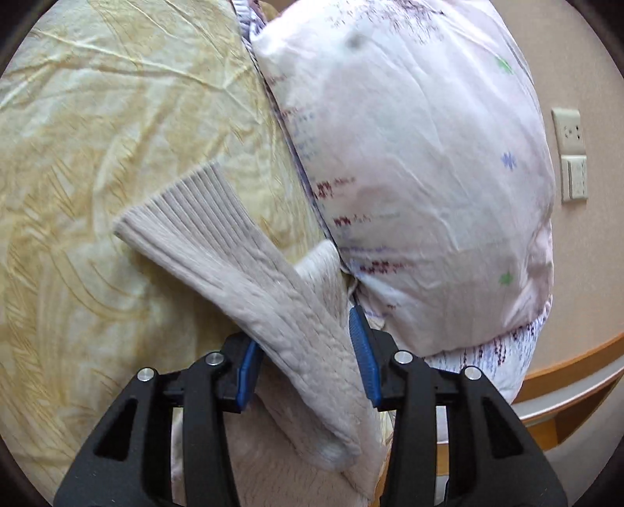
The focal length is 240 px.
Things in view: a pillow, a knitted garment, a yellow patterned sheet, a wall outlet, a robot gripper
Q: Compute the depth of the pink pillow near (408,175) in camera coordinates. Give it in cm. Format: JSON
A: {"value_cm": 18.0}
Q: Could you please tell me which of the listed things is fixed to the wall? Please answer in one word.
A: Outlet
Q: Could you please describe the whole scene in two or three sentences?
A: A black gripper with blue pads on its fingers is reaching over a beige knitted garment lying on a yellow patterned cloth. Beside the garment is a pale pillow with printed writing and small coloured marks. In the background there are a beige wall with white electrical fittings and a curved wooden edge.
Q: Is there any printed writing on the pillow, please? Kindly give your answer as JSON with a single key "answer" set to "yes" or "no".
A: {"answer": "yes"}
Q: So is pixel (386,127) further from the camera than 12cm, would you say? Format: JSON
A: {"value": true}
